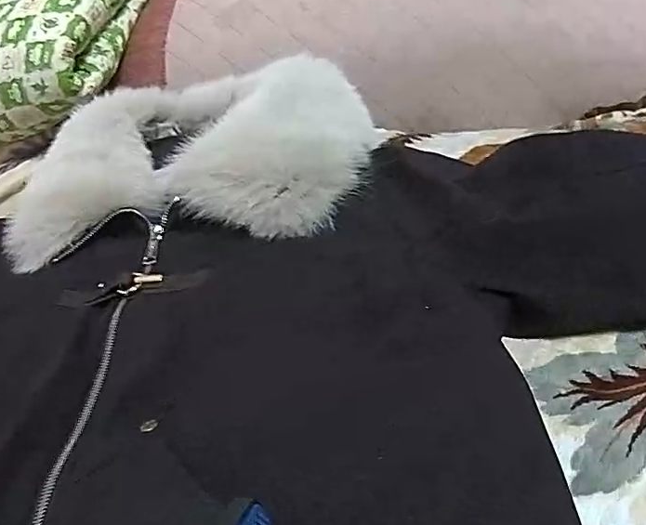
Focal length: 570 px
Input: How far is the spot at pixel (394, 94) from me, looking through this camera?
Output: around 63.1 cm
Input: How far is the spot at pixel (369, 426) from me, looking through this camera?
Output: around 23.7 cm
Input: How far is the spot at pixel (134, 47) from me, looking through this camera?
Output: around 68.0 cm
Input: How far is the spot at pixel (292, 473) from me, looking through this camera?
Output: around 22.2 cm
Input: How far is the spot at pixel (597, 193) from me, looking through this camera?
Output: around 32.5 cm
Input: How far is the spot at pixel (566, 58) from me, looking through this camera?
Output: around 58.3 cm
